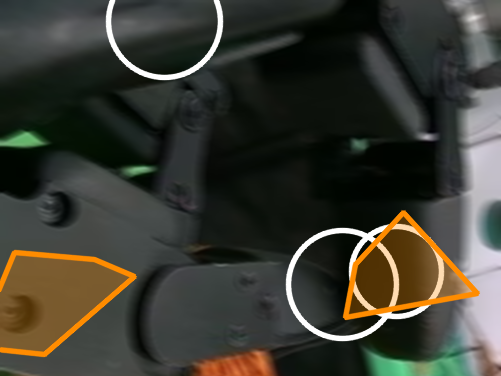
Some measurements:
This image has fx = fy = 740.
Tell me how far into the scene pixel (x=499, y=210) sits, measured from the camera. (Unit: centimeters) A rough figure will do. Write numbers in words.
One hundred forty-nine centimetres.
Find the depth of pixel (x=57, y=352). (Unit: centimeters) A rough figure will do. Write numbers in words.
Eleven centimetres.
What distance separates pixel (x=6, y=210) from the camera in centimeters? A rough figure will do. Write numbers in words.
Ten centimetres.
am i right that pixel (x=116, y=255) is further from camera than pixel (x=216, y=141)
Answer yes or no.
No.
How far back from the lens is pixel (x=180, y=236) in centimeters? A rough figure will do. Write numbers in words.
Thirteen centimetres.
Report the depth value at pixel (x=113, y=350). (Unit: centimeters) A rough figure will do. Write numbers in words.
Twelve centimetres.
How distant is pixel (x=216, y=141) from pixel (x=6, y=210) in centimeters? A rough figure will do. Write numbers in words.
Seventy-five centimetres.
